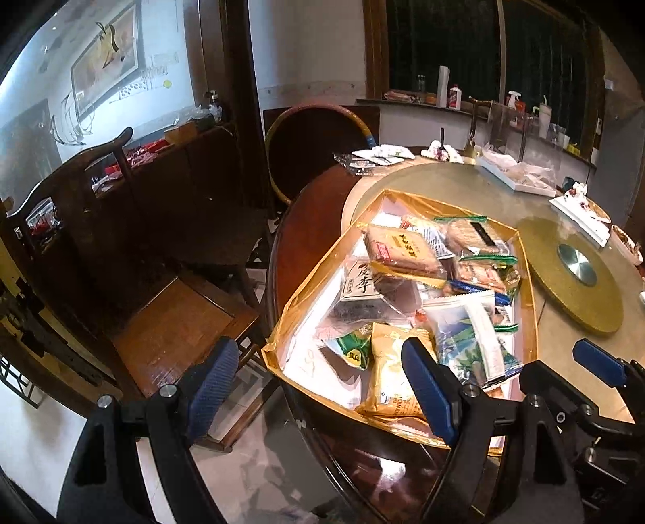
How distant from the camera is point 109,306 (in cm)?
56.4

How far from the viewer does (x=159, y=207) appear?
2.534 ft

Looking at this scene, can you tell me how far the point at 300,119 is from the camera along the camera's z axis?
1.44 meters

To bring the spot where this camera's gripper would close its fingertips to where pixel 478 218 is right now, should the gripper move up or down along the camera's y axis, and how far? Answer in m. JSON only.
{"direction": "up", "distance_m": 0.110}

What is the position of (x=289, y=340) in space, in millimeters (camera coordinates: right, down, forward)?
(-26, 59, 212)

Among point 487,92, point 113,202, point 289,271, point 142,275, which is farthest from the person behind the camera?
point 487,92

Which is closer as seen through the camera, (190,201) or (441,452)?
(441,452)

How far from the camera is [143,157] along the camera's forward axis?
70.6cm

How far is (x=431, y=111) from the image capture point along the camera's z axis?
4.009 ft

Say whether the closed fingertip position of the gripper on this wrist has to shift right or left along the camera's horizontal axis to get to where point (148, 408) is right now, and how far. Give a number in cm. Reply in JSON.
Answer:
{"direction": "left", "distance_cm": 5.6}

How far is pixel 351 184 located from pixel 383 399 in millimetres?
500

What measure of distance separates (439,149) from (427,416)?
85.7 centimetres

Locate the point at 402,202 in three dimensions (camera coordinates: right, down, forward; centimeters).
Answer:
(12.8, -10.9, 35.9)

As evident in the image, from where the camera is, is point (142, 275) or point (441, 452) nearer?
point (441, 452)

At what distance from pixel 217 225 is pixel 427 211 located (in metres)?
0.97

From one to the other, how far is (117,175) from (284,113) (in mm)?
1203

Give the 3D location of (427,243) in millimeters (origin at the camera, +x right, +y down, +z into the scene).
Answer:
(114, -31, 245)

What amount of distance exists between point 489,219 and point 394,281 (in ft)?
0.75

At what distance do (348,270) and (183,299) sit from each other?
61.5 centimetres

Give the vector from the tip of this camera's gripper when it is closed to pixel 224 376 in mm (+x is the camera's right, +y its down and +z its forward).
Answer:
(-40, 9, -38)

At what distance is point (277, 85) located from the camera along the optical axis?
1319mm

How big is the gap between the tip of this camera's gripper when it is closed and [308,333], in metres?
0.10

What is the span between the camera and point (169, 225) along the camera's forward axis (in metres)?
0.84

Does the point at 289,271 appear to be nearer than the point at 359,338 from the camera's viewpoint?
No

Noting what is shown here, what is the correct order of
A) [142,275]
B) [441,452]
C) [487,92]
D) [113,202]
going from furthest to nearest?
[487,92] > [142,275] > [113,202] > [441,452]

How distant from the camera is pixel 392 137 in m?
1.41

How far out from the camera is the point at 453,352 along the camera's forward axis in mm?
151
